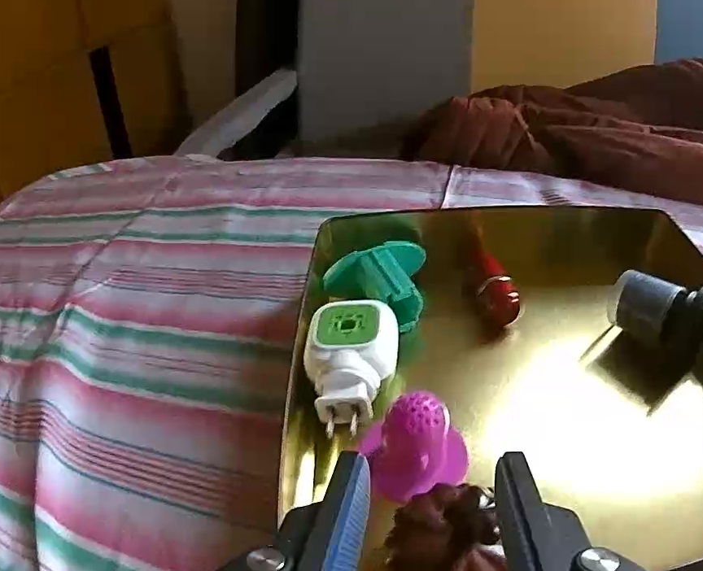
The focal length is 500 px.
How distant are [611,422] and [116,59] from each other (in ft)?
4.39

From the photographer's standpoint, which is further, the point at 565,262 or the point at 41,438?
the point at 565,262

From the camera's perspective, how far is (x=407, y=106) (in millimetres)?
1022

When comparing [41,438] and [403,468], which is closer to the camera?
[403,468]

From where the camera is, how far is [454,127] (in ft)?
1.74

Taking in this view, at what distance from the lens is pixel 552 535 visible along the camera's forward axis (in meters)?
0.08

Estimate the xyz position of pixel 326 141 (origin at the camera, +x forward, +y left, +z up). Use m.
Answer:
(1.115, 0.063, 0.329)

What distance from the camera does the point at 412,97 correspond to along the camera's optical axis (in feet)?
3.30

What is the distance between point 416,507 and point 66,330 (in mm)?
341

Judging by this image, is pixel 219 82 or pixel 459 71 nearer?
pixel 459 71

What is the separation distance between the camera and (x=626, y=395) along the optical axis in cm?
27.5

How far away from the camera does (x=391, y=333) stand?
278mm

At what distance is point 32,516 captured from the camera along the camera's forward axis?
0.25 metres

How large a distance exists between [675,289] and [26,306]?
57.6cm

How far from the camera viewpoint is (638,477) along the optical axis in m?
0.23

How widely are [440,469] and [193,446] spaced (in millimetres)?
155

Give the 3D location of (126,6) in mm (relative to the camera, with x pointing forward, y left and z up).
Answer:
(1093, 626, 747)
